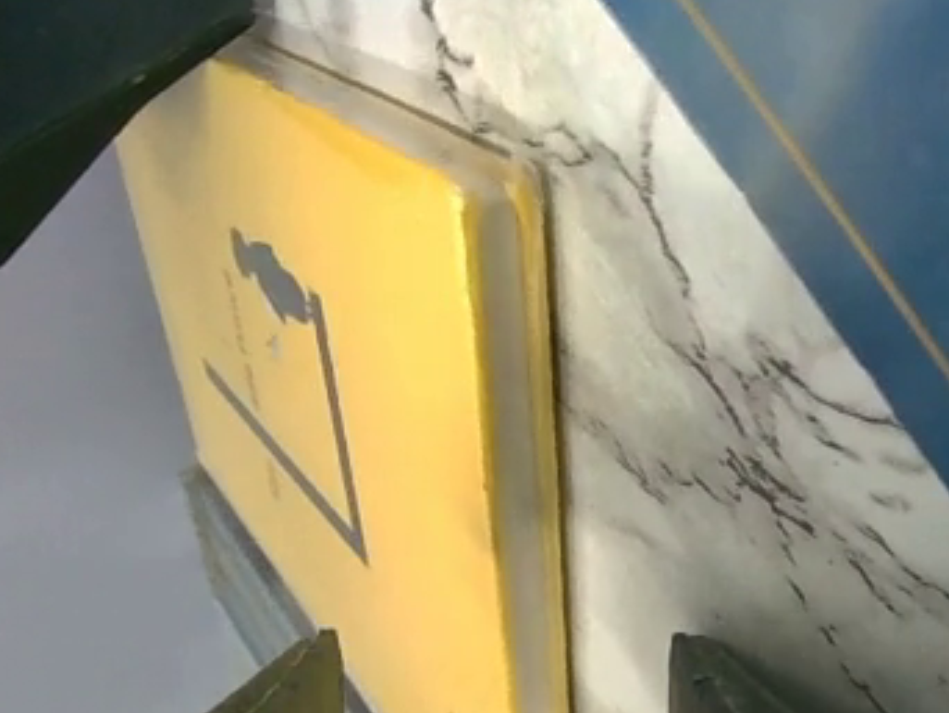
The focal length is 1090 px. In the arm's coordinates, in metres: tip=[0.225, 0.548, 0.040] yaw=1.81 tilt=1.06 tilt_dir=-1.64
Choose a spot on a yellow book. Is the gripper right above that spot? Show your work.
Yellow book: pixel (345, 251)
Spot straight below the gripper: (643, 608)
Error right in the image ≈ -0.062 m
Error up in the image ≈ 0.038 m
Image right, in the arm's axes = (cos(yaw), sin(yaw)) = (cos(1.81), sin(1.81)) = (-0.237, 0.972)
Image up, in the arm's axes = (-sin(yaw), cos(yaw)) = (-0.972, -0.237)
Move = error right * image right + error up * image up = -0.062 * (-0.237, 0.972) + 0.038 * (-0.972, -0.237) = (-0.022, -0.069) m
Target = tip + move = (0.225, 0.548) + (-0.022, -0.069) = (0.203, 0.479) m
Length of the move = sqrt((-0.022)^2 + (-0.069)^2) = 0.072 m
Lined up (within 0.02 m)? 0.072 >= 0.02, so no
